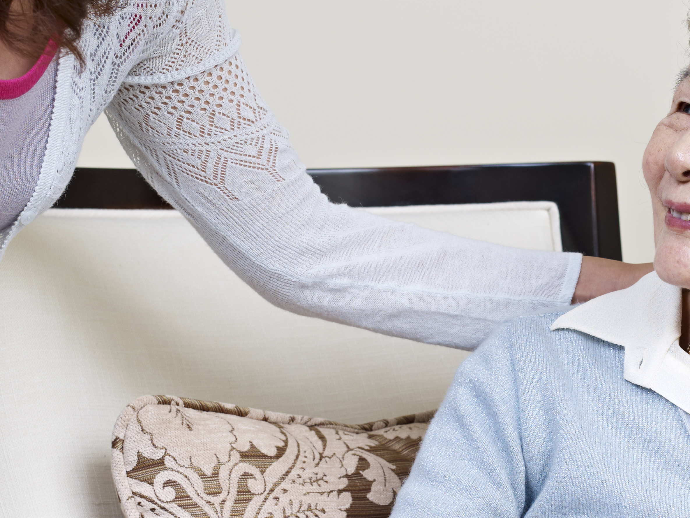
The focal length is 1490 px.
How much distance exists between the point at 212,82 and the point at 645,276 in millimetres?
467

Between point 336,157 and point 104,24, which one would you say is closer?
point 104,24

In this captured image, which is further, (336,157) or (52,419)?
(336,157)

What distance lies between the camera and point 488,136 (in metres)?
2.89

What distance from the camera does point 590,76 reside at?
2845mm

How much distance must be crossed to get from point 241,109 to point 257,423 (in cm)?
30

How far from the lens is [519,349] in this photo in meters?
1.40

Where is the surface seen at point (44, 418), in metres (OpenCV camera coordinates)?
(-0.29, 0.15, 1.47)

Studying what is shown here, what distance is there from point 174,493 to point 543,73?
169cm

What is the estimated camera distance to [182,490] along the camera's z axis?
1.35m

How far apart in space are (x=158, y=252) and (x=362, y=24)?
54.5 inches

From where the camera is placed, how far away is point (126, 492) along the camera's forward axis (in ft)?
4.44

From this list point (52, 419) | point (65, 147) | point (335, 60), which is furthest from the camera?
point (335, 60)

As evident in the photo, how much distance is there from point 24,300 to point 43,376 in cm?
8

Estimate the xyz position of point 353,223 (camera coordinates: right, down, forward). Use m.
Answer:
(0.01, -0.04, 1.48)

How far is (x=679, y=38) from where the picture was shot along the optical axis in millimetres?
2830

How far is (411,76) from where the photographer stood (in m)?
2.89

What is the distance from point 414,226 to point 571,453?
317mm

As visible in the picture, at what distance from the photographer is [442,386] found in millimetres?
1665

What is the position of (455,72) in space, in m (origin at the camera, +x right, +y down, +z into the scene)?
(0.22, -0.36, 2.88)

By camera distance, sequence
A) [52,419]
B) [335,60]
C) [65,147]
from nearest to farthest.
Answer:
[65,147]
[52,419]
[335,60]

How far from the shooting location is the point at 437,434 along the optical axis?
53.5 inches
